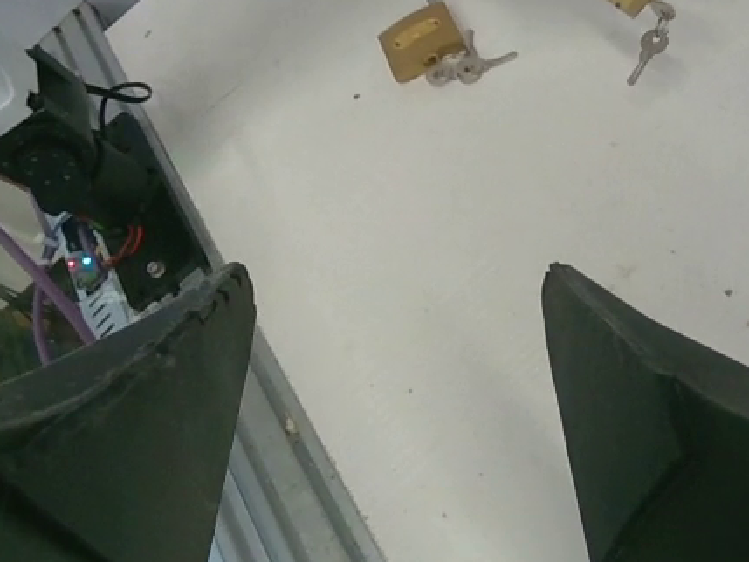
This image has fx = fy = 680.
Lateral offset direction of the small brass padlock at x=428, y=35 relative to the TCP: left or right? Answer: right
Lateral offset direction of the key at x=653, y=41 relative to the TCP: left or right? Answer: right
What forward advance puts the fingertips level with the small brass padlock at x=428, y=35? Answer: 32.2 centimeters
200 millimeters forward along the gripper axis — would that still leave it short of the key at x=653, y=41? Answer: yes
